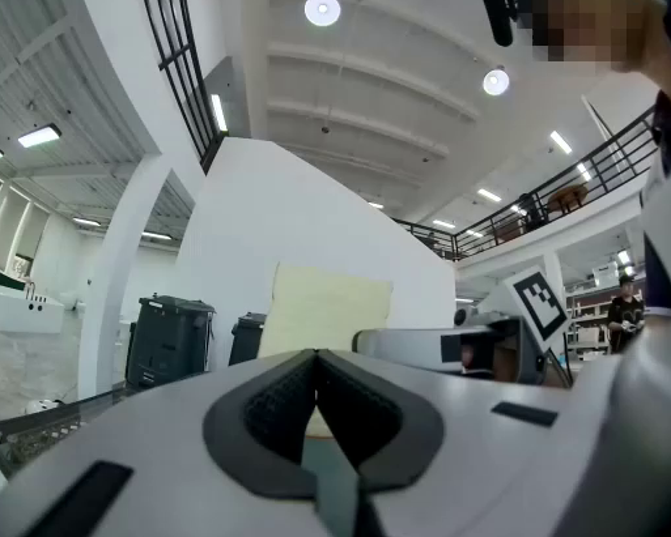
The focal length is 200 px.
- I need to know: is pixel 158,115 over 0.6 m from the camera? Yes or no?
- yes
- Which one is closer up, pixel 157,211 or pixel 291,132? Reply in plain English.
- Of pixel 157,211 and pixel 291,132, the lower depth value goes to pixel 157,211.
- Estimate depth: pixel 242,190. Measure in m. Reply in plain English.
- The distance from the camera to pixel 242,190 is 2.4 m.
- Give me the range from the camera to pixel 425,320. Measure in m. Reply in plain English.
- From where the picture was taken, pixel 425,320 is about 2.7 m away.
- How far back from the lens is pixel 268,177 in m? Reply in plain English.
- The depth at pixel 268,177 is 2.6 m.
